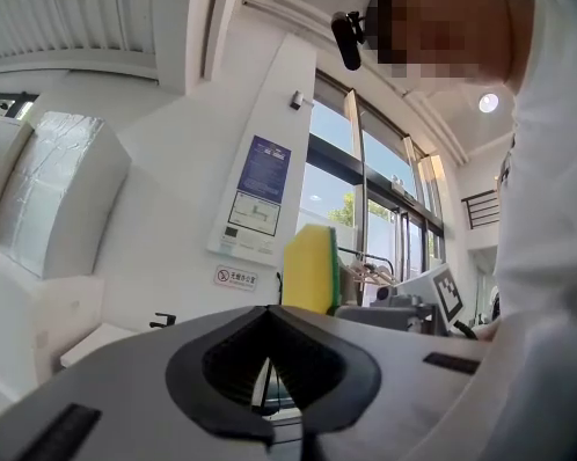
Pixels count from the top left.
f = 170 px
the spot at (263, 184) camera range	1.123 metres
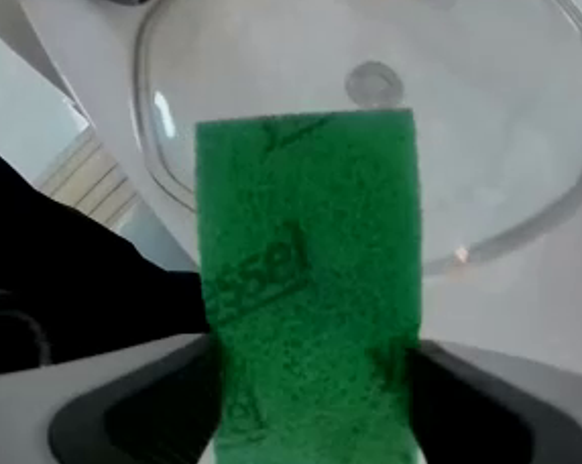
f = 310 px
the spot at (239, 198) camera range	0.097 metres
